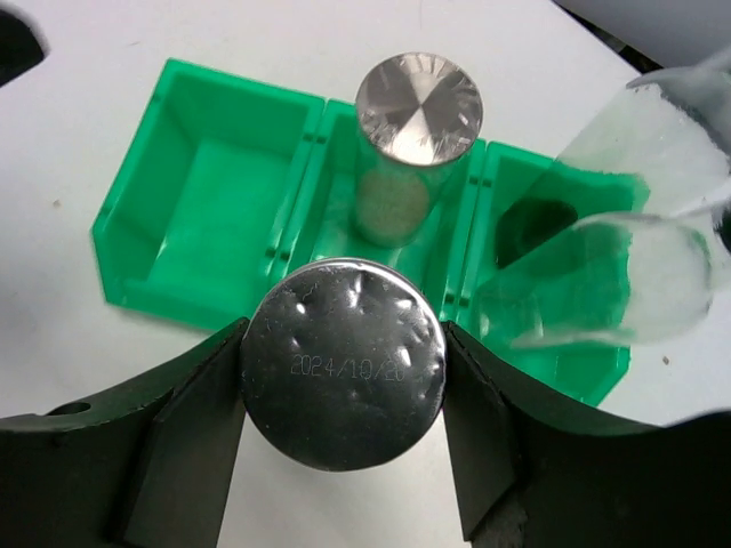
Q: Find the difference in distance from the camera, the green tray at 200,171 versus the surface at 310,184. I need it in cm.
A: 7.6 cm
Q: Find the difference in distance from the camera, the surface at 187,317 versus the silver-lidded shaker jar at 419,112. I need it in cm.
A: 8.8 cm
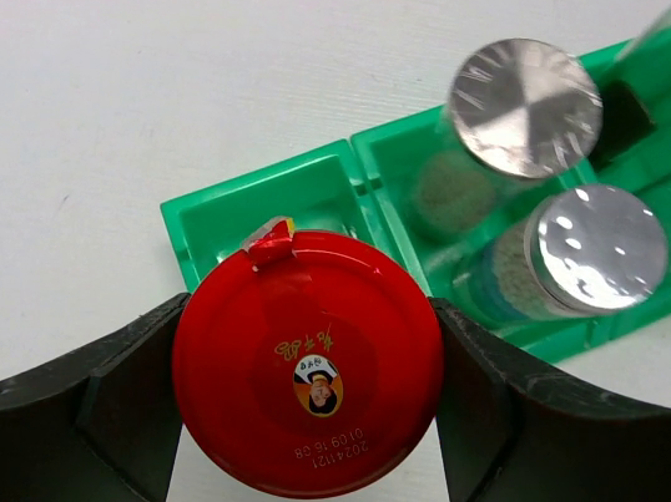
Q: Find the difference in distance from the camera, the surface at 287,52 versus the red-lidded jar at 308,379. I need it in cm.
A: 28.4 cm
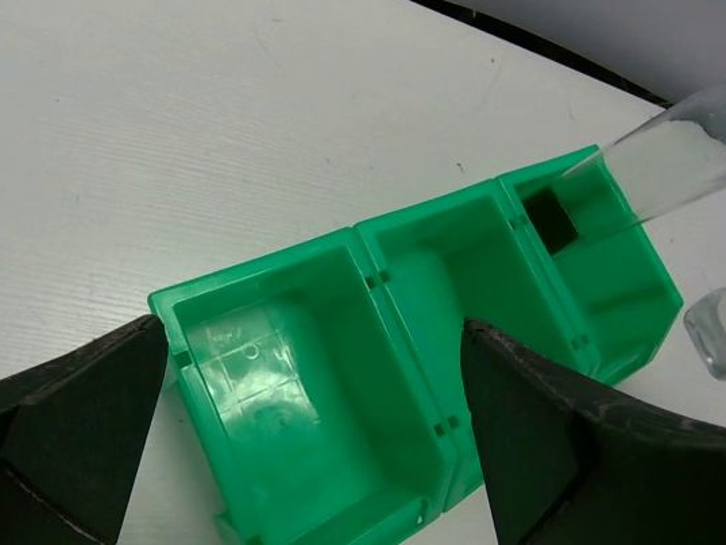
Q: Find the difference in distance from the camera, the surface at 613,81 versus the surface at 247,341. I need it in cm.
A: 31.6 cm
